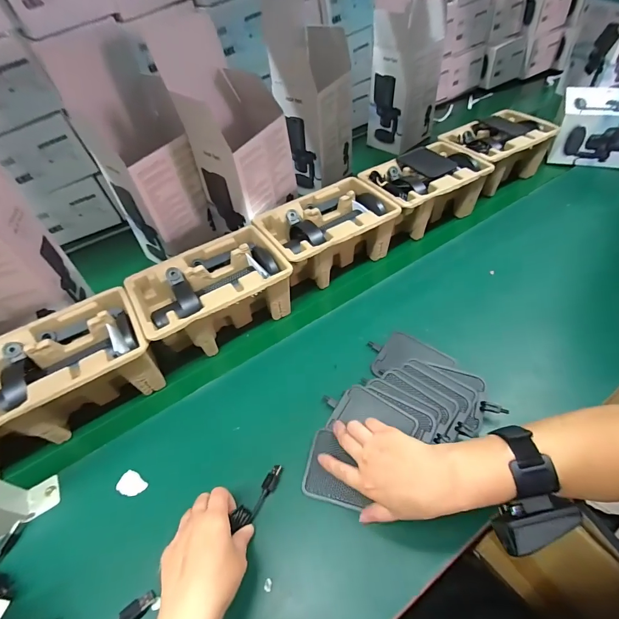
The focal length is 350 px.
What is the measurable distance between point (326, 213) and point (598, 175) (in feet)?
2.25

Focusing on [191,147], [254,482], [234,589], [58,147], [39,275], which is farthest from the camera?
[58,147]

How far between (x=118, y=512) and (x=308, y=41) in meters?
0.92

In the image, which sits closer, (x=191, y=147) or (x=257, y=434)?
(x=257, y=434)

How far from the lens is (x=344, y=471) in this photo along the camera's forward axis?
0.37 meters

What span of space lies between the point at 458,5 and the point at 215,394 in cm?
128.6

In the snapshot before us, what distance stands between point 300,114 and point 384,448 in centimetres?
65.7

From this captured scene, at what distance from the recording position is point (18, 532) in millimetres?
401

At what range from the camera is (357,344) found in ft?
1.78

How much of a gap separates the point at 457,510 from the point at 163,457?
0.35 m

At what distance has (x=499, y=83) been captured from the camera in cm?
120.1

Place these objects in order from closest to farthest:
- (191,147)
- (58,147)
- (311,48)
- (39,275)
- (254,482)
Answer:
(254,482), (39,275), (191,147), (58,147), (311,48)

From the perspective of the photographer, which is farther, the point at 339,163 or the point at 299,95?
the point at 339,163

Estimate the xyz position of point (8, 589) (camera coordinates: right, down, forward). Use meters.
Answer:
(-0.317, 0.295, 0.363)

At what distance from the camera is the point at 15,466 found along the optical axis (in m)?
0.47

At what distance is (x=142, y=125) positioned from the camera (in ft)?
2.04

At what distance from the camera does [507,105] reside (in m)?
1.27

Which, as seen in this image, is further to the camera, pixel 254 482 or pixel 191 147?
pixel 191 147

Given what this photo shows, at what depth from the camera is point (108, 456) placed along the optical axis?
1.479 feet

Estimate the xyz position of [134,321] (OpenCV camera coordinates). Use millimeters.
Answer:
(-242, 17, 478)

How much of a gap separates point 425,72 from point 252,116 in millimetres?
475

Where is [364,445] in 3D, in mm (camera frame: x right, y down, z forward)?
(59, 145, 367)

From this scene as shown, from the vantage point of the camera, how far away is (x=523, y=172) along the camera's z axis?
32.31 inches
